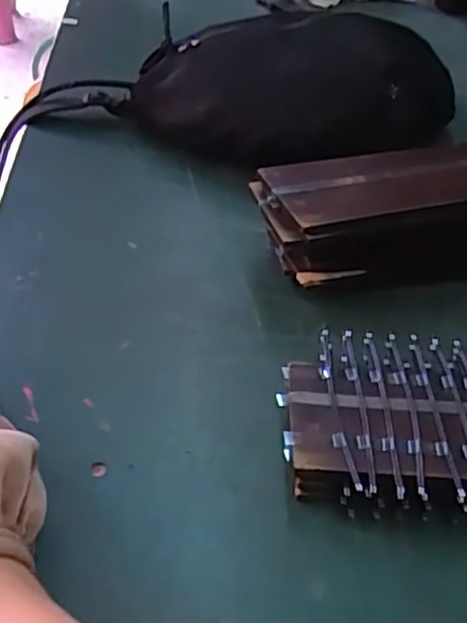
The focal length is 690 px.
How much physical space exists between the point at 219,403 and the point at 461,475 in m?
0.124

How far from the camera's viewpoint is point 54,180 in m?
0.508

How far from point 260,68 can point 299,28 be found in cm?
6.0

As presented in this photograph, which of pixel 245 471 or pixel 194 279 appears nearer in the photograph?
pixel 245 471

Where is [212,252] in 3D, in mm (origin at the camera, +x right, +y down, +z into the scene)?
(-14, -40, 460)

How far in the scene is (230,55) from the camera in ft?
1.754

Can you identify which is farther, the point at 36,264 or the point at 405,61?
the point at 405,61

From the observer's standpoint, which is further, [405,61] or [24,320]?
[405,61]

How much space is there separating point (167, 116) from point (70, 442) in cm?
29.9

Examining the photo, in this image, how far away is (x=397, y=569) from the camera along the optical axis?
0.981 feet

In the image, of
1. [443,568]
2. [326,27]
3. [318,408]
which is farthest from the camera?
[326,27]

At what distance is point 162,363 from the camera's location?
38.0 cm

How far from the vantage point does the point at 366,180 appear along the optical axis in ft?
1.415

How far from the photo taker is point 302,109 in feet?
1.715

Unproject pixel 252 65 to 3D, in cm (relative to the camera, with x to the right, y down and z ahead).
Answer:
(1.5, -19.1, 52.7)

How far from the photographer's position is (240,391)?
1.209 ft

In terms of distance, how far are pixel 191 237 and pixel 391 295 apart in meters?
0.142

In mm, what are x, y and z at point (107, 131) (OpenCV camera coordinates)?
(-103, -146, 553)

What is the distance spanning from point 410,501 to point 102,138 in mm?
375

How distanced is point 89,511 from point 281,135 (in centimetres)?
32.4

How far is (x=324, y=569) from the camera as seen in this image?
0.296 meters

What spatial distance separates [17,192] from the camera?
48.6 centimetres

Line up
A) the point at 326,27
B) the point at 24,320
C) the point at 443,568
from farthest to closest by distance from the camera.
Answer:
the point at 326,27 → the point at 24,320 → the point at 443,568
